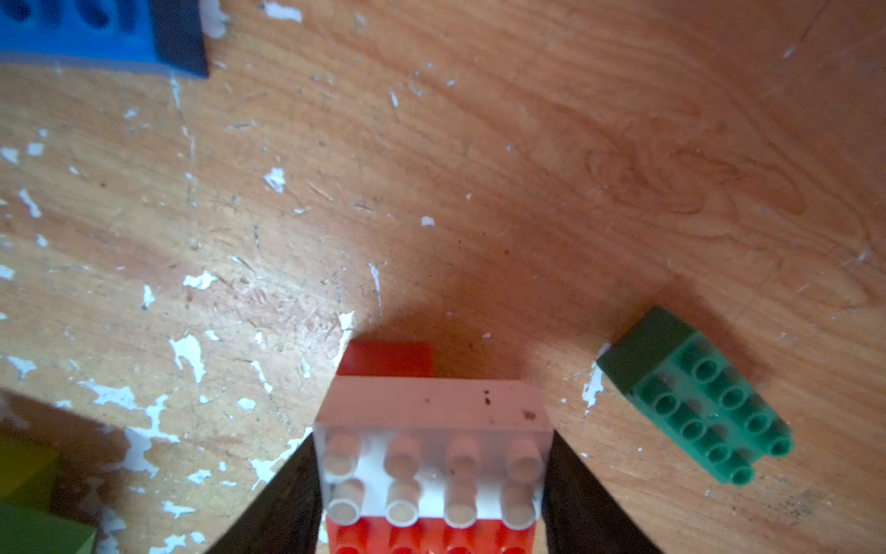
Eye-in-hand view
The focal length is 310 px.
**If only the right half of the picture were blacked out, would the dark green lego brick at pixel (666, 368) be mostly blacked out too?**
yes

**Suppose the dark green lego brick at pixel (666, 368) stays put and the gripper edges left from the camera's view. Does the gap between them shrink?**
no

